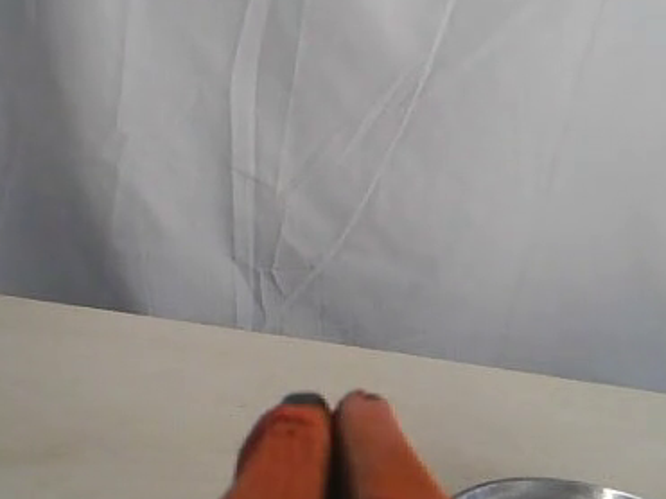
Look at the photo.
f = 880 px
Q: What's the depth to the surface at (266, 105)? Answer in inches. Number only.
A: 29.6
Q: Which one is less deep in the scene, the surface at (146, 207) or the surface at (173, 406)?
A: surface at (173, 406)
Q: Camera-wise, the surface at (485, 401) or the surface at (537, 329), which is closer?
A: surface at (485, 401)
